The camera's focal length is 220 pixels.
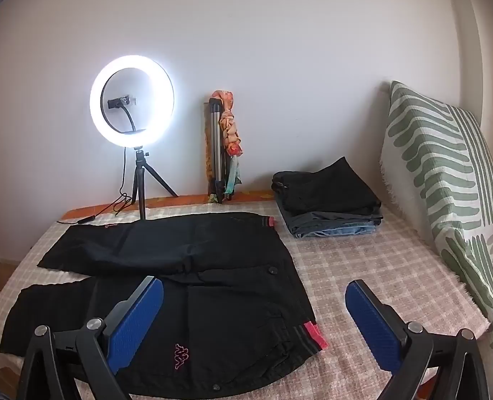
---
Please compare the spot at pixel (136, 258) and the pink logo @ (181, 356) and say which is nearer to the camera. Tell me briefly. Looks like the pink logo @ (181, 356).
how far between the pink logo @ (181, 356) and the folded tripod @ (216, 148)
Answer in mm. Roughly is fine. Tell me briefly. Estimated: 504 mm.
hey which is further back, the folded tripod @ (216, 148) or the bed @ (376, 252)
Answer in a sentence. I think the folded tripod.
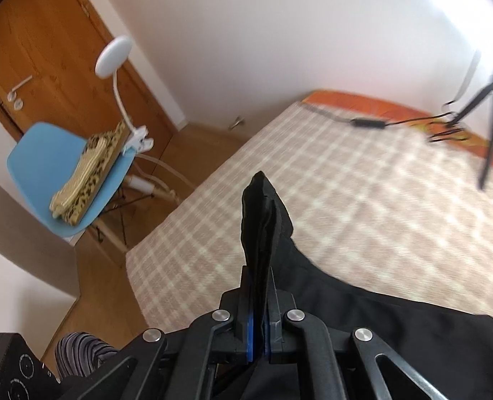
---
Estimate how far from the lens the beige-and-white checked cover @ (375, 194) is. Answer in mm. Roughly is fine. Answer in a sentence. I'd say 272 mm.
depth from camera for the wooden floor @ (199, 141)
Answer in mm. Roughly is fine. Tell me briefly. 1331 mm from the camera.
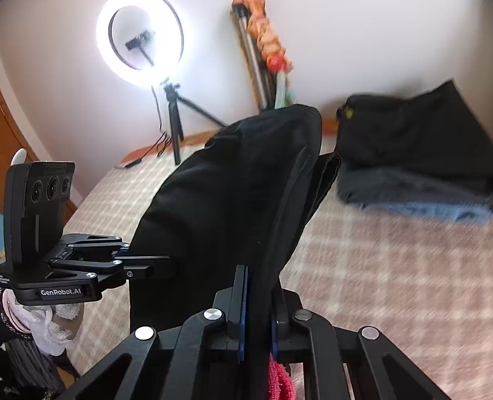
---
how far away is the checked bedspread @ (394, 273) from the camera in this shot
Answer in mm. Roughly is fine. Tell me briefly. Roughly 184 mm from the viewpoint.
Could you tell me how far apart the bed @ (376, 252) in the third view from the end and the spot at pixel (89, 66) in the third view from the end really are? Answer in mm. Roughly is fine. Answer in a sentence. My estimate is 897 mm.
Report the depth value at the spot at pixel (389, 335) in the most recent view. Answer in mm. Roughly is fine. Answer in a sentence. Its depth is about 142 mm.
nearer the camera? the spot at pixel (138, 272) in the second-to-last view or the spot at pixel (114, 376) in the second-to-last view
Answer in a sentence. The spot at pixel (114, 376) in the second-to-last view is closest.
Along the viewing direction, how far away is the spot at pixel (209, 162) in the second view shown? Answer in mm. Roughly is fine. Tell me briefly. Depth: 1166 mm.
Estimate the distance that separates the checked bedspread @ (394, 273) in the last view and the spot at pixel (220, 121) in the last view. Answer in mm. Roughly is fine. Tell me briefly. Roughly 529 mm.
